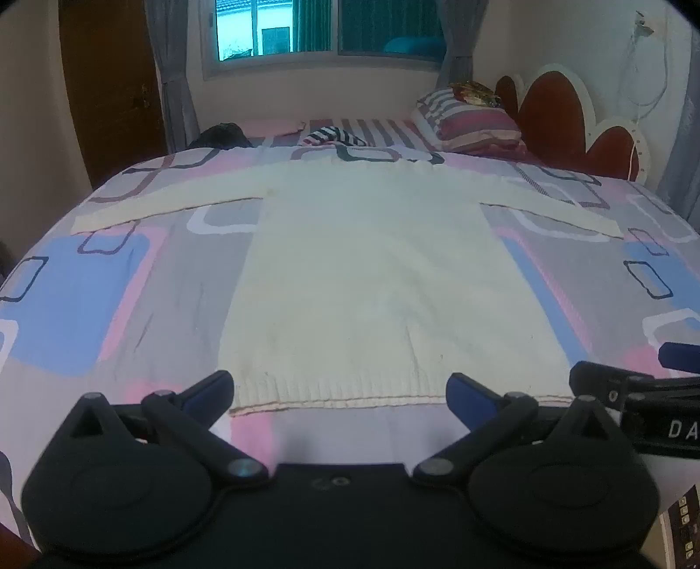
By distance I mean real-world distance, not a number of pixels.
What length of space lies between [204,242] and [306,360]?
0.25 m

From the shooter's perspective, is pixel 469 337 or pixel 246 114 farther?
pixel 246 114

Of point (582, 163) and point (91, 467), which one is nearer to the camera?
point (91, 467)

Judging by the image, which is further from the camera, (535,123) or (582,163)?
(535,123)

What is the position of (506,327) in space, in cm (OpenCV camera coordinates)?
(18.2, 3.3, 33.1)

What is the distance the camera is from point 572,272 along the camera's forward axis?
1.364ft

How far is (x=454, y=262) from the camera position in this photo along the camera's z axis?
1.354ft

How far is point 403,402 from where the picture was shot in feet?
0.87

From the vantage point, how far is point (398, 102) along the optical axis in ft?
6.32

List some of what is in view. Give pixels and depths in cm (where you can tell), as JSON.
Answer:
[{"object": "cream knitted sweater", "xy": [362, 272], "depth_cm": 39.1}, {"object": "window", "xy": [323, 26]}, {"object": "red headboard", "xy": [556, 109], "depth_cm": 125.4}, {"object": "bedspread", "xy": [88, 298], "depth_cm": 33.5}, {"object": "wooden door", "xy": [109, 79], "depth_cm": 145.9}, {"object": "striped garment", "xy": [332, 135], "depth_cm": 114.6}]

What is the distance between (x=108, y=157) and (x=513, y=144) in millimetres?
2776

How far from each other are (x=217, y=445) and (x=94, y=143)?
2.83 metres

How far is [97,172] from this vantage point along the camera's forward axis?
192.4 centimetres

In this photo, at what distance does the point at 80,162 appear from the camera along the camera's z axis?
1830 mm

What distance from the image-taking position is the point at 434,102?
1.64m

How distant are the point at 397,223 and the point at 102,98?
2.52m

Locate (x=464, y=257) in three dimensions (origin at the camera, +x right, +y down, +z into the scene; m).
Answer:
(0.165, -0.055, 0.422)

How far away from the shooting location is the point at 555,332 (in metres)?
0.33
